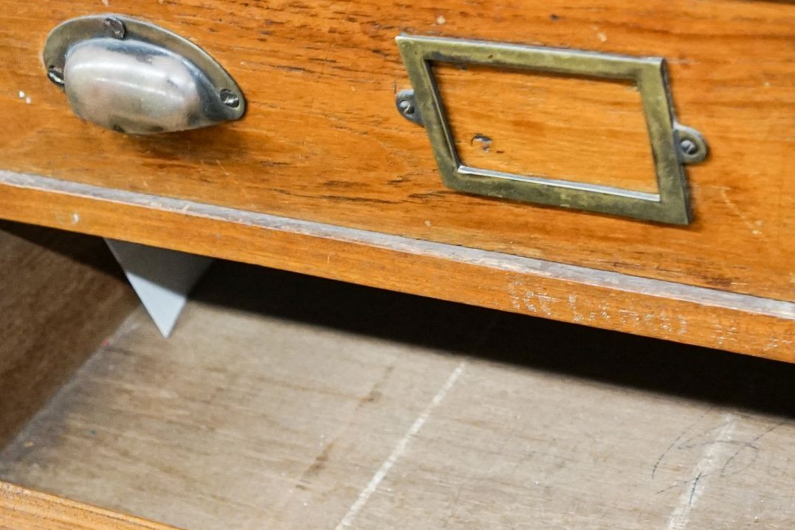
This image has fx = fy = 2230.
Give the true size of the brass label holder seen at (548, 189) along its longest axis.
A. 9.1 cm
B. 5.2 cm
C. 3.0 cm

A

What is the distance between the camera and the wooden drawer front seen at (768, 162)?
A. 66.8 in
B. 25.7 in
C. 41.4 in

B

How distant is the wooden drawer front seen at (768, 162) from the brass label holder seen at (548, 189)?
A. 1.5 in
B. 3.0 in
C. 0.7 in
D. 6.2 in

B

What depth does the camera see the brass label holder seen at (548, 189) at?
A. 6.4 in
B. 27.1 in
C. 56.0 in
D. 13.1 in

B

